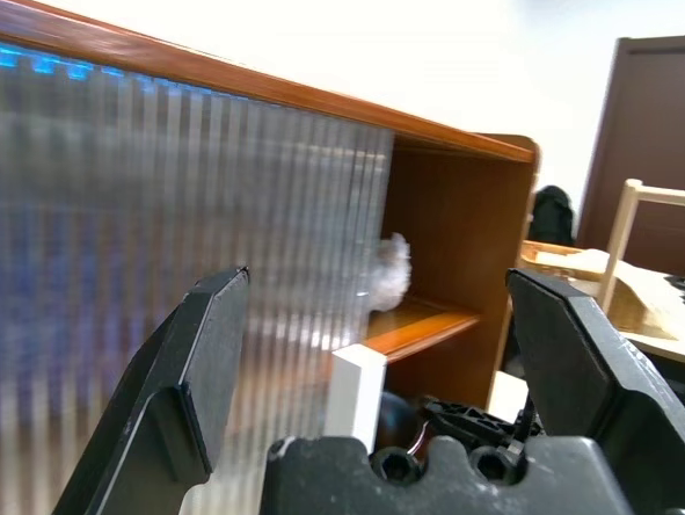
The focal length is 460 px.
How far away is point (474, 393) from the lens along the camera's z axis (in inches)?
17.43

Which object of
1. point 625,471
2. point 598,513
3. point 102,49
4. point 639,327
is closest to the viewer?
point 598,513

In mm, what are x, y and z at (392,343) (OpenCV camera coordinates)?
(35, 60, 320)

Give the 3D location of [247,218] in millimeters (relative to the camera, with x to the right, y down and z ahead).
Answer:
(-44, -18, 216)

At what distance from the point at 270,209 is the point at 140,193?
0.06 metres

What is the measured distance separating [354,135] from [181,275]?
0.12 m

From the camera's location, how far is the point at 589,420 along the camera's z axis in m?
0.08

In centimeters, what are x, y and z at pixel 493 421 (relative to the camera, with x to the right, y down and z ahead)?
(11.5, 12.6, 34.8)

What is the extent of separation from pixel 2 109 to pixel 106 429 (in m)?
0.12

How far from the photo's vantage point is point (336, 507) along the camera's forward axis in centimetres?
5.3

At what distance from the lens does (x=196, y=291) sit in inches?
3.58

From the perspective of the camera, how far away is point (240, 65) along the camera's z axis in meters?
0.18

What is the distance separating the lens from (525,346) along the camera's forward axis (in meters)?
0.10

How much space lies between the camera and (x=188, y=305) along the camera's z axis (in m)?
0.09

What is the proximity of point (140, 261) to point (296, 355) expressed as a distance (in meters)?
0.11

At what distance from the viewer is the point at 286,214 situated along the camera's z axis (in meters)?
0.23

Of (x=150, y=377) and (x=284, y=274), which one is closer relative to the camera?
(x=150, y=377)

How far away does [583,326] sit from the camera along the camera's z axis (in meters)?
0.08

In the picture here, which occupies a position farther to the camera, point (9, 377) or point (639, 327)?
point (639, 327)

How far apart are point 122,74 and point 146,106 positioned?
0.042 feet

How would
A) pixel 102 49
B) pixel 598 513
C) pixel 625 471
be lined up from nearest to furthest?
pixel 598 513
pixel 625 471
pixel 102 49

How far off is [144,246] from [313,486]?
0.15m

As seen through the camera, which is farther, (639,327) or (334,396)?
(639,327)
